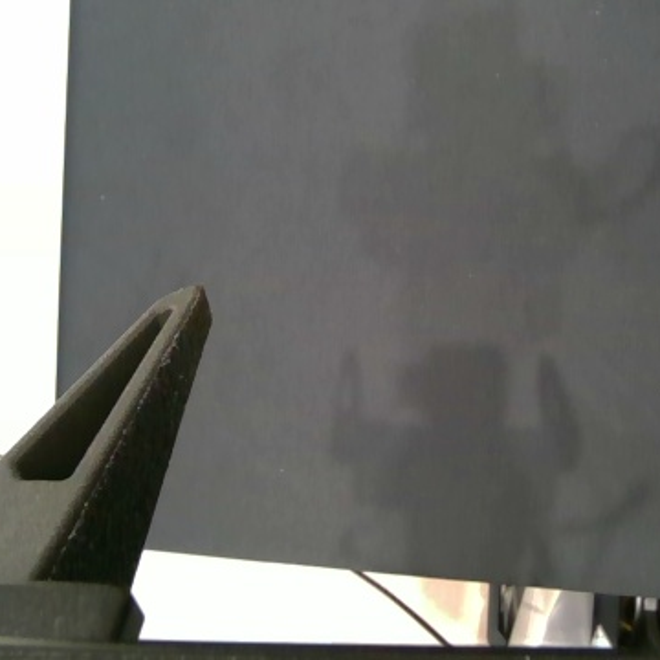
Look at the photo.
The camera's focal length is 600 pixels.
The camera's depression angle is 77 degrees.
